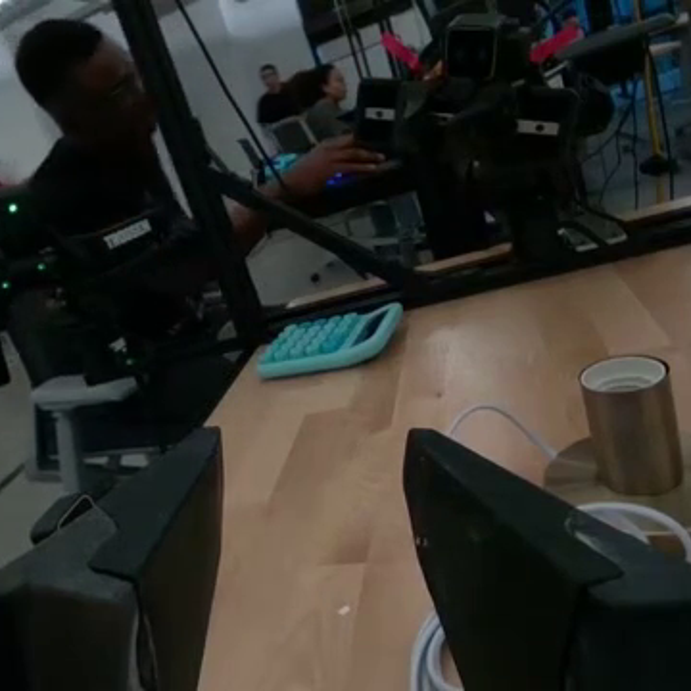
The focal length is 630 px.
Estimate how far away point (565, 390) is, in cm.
46.8
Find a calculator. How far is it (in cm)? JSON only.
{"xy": [336, 342], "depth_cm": 66.8}
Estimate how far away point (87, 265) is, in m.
0.86
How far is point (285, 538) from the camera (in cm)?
41.9
